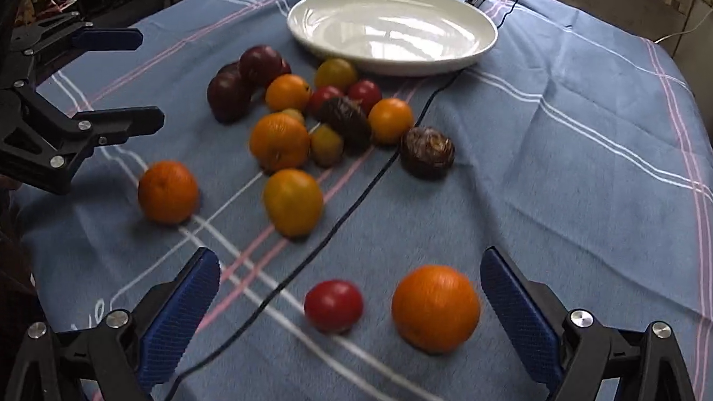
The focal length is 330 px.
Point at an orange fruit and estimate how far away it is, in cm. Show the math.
Pixel: (294, 199)
Edge pixels: (283, 169), (305, 235)
Apparent size = √((305 − 283)² + (235 − 169)²) = 70 px
Physical size ≈ 4.1 cm
Depth = focal length × physical size ÷ apparent size = 330 × 4.1 ÷ 70 = 19.3 cm
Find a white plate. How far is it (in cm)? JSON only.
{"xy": [392, 30], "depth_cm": 40.1}
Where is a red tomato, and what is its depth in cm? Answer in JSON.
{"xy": [332, 303], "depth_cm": 15.0}
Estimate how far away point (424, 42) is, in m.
0.377
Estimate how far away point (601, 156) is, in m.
0.253
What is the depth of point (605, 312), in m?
0.151
